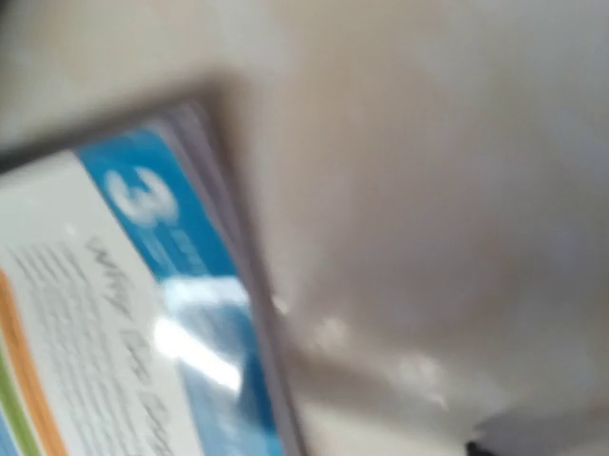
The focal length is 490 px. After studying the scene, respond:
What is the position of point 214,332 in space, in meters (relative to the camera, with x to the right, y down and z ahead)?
(-0.020, 0.024, 0.109)

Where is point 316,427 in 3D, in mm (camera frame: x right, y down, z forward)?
(4, 45, 105)

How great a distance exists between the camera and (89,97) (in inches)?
4.18

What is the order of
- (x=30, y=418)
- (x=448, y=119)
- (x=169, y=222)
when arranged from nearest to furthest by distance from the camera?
(x=448, y=119) < (x=169, y=222) < (x=30, y=418)

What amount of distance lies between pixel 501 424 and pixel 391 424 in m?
0.02

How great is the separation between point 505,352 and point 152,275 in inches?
3.12

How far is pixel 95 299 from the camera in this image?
12.5 centimetres

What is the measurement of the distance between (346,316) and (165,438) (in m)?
0.07

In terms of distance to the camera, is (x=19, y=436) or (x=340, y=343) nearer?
(x=340, y=343)

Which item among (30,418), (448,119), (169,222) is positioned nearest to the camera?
(448,119)

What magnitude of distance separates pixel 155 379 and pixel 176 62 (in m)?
0.08

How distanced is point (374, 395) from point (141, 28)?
0.298 ft

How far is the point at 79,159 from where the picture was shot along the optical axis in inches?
4.45

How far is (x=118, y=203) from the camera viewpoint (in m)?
0.11

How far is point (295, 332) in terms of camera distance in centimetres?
10.0

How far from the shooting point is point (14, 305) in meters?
0.14

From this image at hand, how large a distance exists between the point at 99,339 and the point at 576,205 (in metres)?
0.12

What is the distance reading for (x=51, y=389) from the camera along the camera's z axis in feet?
0.49

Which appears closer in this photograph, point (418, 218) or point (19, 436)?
point (418, 218)

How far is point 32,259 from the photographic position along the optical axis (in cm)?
13.3

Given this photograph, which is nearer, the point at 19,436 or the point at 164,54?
the point at 164,54

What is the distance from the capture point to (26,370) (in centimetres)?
15.3

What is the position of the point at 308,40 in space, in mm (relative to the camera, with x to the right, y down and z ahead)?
(2, -33, 82)
